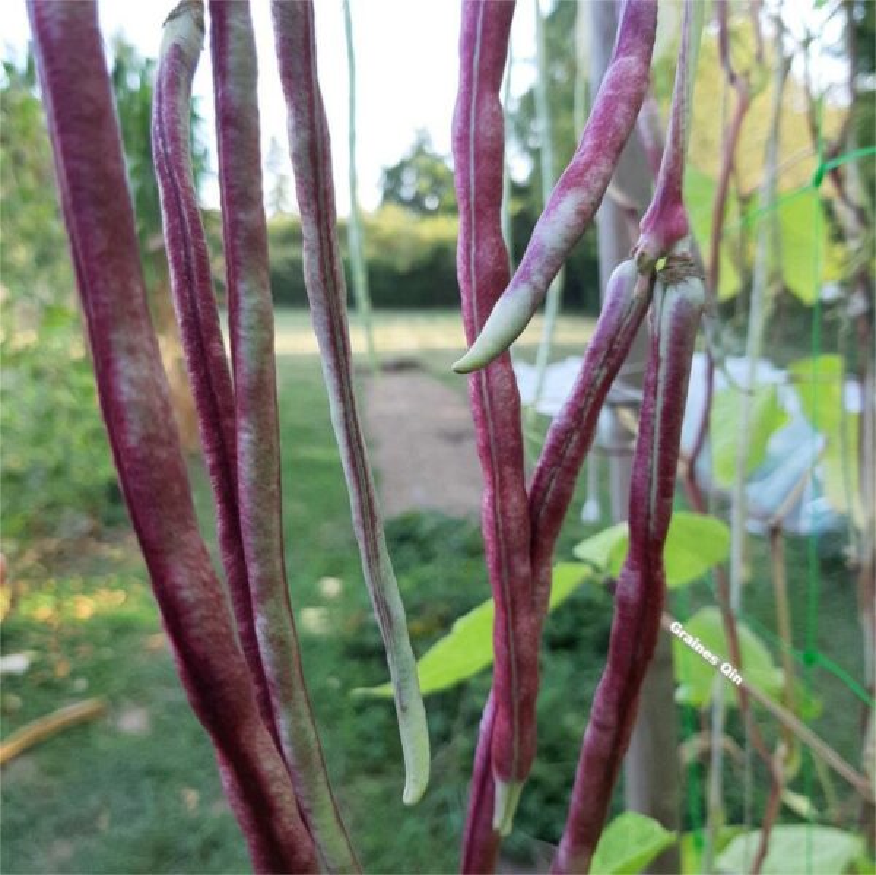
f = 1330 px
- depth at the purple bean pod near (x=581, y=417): 30.7 cm
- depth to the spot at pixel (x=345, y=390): 28.5 cm
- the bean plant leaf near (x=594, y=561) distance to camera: 39.9 cm
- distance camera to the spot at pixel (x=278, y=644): 29.1 cm
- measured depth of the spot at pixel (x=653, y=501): 30.6 cm
